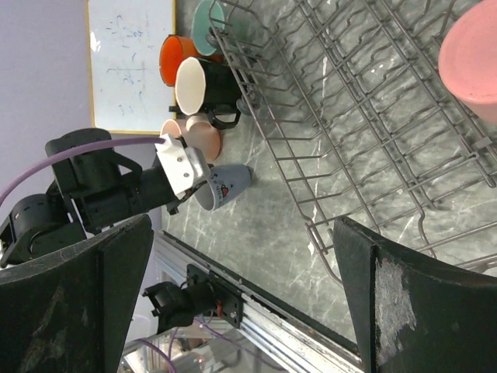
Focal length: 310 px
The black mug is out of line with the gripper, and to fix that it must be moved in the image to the right.
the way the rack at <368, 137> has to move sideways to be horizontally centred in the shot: left.
